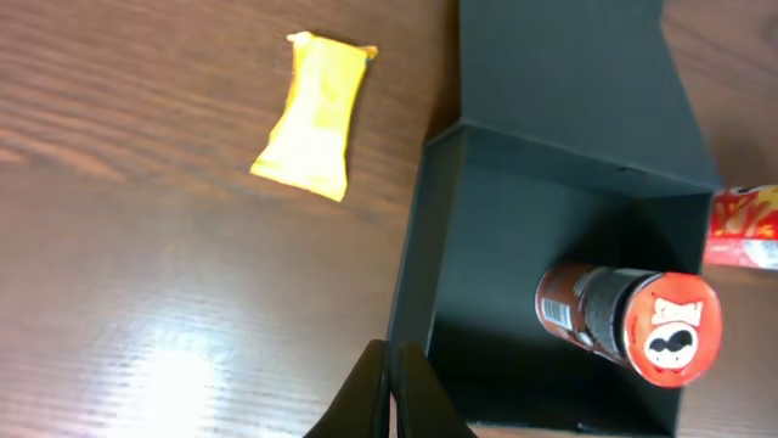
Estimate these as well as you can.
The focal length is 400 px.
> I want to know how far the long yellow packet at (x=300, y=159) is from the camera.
Approx. 27.4 cm
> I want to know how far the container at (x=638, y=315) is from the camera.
Approx. 23.7 cm
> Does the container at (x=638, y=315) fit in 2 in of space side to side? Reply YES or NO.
NO
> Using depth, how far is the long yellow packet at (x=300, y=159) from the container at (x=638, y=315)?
Approx. 23.7 cm
